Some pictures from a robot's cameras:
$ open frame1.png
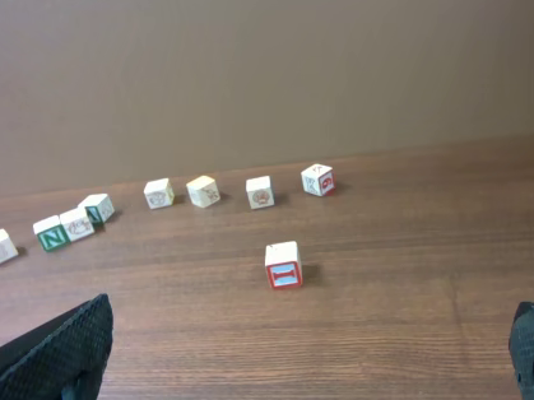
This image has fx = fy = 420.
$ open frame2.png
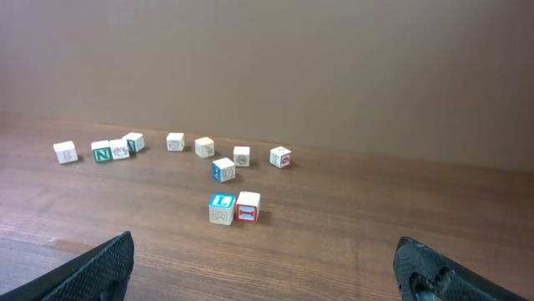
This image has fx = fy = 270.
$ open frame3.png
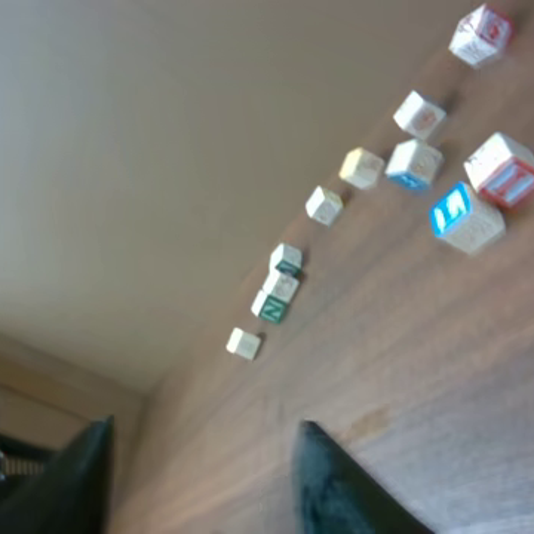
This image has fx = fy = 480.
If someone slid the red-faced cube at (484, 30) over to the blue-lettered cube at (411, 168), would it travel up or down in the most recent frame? down
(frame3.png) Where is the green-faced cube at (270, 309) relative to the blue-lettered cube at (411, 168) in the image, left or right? left
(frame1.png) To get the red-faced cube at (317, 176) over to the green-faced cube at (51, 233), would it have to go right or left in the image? left
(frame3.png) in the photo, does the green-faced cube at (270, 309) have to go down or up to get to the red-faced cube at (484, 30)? up
